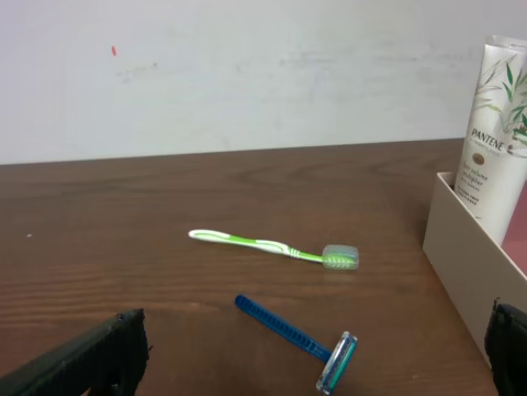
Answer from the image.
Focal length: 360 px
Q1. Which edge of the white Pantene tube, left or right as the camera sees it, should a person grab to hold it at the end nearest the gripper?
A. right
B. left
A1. B

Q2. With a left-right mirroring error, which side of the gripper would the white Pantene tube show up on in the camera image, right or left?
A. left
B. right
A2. A

